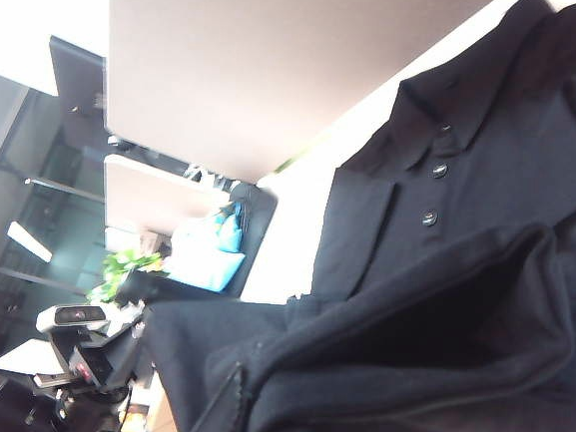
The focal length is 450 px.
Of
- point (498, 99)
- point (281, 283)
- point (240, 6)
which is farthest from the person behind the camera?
point (281, 283)

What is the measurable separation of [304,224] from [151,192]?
785mm

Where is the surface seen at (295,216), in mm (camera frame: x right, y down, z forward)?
(13, 2, 754)

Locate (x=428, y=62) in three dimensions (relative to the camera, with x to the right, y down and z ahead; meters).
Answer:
(0.148, -0.162, 0.471)

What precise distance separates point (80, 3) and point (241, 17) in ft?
2.509

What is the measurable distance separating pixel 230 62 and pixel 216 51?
0.025 metres

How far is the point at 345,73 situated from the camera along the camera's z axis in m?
0.534

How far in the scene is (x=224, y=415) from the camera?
82 mm

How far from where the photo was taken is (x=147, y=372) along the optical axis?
519 millimetres

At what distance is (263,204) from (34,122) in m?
5.329

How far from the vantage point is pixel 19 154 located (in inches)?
206.70

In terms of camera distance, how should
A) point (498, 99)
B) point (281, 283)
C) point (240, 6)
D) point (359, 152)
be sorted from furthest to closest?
point (281, 283), point (359, 152), point (240, 6), point (498, 99)

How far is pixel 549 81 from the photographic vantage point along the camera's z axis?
304mm

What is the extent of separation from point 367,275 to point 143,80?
17.51 inches

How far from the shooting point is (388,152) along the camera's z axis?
0.488 m

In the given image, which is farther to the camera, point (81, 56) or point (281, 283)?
point (81, 56)

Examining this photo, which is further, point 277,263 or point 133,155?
point 133,155

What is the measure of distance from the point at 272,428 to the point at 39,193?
6054 mm

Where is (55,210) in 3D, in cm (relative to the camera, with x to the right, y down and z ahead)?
(-270.5, -7.2, 542.3)

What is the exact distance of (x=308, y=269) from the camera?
0.623 meters

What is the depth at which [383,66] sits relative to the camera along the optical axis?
50.5cm

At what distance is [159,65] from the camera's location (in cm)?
61.8

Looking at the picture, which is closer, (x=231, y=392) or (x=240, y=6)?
(x=231, y=392)
